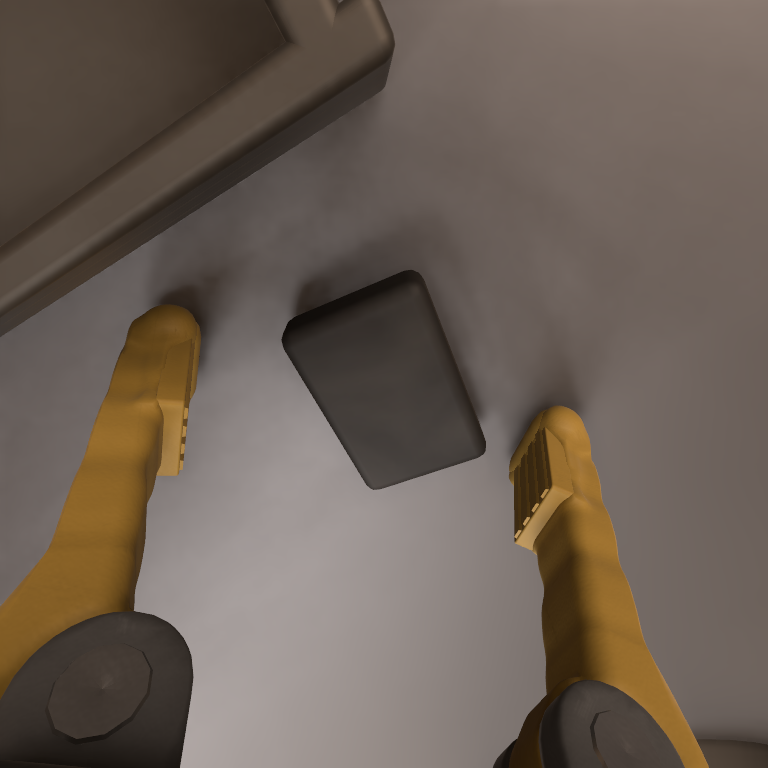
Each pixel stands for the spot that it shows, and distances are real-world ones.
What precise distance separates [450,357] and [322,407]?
3.7cm

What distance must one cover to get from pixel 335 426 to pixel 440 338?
39 millimetres

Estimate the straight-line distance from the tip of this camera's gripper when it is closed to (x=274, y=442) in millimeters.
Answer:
37

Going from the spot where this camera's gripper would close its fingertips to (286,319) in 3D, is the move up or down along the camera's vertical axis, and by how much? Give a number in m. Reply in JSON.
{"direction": "up", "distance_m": 0.022}

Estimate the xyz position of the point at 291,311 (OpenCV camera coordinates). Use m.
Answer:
(-0.026, -0.020, 0.121)

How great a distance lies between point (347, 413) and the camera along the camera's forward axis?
0.12 m

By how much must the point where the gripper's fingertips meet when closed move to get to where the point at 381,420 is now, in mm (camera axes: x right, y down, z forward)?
(4, 6, -13)

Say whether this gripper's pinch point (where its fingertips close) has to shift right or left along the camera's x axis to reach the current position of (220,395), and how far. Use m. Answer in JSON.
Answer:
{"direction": "left", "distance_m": 0.046}

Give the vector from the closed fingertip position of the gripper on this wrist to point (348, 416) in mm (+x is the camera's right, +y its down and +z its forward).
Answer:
(-6, 5, -14)

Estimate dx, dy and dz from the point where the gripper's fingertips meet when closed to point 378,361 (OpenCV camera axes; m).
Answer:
(0.003, -0.010, -0.023)

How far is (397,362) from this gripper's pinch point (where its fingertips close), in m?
0.03

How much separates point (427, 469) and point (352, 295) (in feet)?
0.19

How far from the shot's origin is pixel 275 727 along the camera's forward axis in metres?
0.25

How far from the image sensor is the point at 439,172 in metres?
0.10

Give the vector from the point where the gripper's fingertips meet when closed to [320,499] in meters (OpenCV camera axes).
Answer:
(-0.019, 0.038, 0.023)

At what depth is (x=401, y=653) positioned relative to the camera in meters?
0.21

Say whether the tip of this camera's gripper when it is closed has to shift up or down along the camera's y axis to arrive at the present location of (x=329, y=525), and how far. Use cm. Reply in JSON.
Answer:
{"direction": "down", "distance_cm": 5.0}

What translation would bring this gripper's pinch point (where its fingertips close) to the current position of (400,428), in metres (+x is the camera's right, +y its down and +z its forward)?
(0.009, 0.009, -0.012)

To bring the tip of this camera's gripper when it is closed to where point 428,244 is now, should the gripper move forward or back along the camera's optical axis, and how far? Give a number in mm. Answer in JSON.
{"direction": "back", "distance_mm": 23}

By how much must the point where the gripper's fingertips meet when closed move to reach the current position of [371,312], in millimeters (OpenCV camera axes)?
(1, -21, -30)
